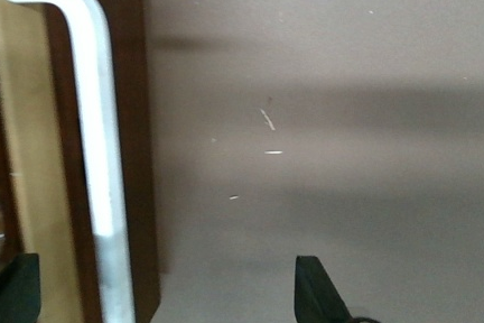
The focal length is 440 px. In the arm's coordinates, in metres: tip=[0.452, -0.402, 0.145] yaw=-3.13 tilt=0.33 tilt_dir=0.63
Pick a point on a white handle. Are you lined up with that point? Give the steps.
White handle: pixel (99, 164)
Where the gripper would land: (240, 131)
Error right in the picture ≈ -0.027 m
Error up in the picture ≈ 0.038 m (measured parallel to the ground, though from here the point appears below the landing spot)
Picture right, in the arm's axes = (cos(yaw), sin(yaw)) = (cos(-3.13), sin(-3.13)) = (-1.000, -0.012)
Picture up, in the arm's axes = (-sin(yaw), cos(yaw)) = (0.012, -1.000)
Move = error right * picture right + error up * picture up = -0.027 * (-1.000, -0.012) + 0.038 * (0.012, -1.000) = (0.027, -0.038) m
Goal = tip + move = (0.452, -0.402) + (0.027, -0.038) = (0.479, -0.440) m
Distance to move = sqrt(0.027^2 + (-0.038)^2) = 0.047 m
Lined up (within 0.02 m)? 0.047 >= 0.02, so no
